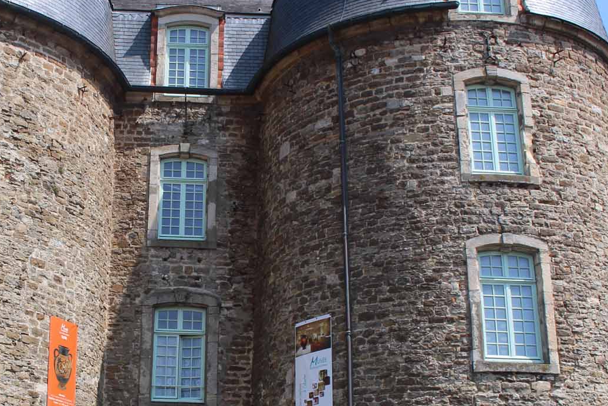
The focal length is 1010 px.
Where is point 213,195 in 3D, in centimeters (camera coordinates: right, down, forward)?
(-154, -12, 1717)

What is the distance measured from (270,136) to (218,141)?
1102 millimetres

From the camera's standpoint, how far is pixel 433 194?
14.6 m

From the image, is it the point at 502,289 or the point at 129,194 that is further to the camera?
the point at 129,194

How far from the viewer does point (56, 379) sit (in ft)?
46.9

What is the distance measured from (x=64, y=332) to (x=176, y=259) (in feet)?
8.75

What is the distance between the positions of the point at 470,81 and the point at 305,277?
3.72 metres

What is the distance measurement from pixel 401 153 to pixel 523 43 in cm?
257

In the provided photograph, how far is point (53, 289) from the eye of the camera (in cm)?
1470

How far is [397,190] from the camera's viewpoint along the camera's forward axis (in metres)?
14.8

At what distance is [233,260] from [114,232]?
2.07 meters

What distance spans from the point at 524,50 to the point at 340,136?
2.96 metres

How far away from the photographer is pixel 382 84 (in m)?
15.5

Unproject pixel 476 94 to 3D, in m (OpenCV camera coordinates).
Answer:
(2.49, -1.58, 15.43)

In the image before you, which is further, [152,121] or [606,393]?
[152,121]

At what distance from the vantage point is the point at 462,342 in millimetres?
13766

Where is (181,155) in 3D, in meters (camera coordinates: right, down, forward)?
(-2.11, -0.82, 17.42)

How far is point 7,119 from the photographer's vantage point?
14.9 meters

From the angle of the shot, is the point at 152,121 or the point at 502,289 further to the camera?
the point at 152,121

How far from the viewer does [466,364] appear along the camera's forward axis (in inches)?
538

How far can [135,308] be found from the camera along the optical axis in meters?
16.3
